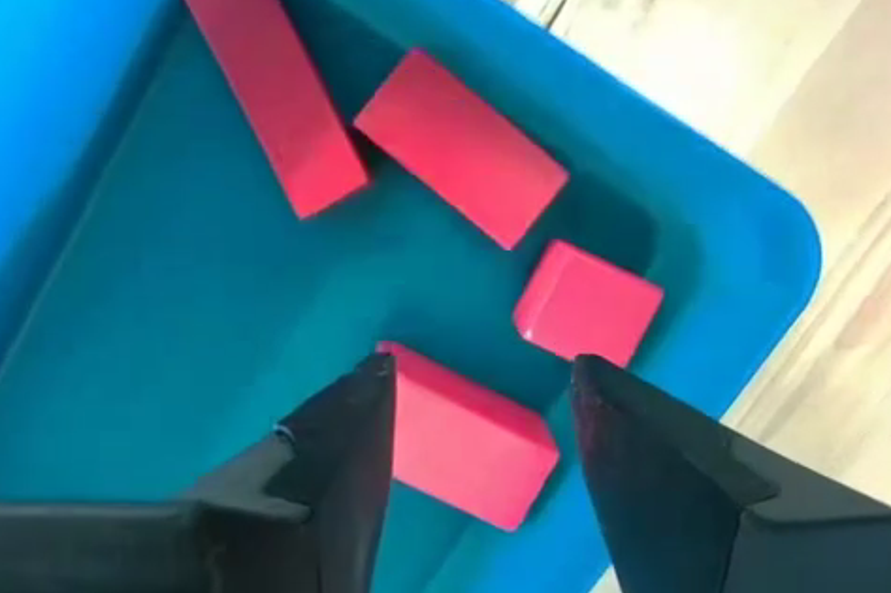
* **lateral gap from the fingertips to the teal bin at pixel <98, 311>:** 123 mm to the left
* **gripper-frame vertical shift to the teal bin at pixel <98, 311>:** 23 mm down
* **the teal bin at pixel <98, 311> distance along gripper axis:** 88 mm
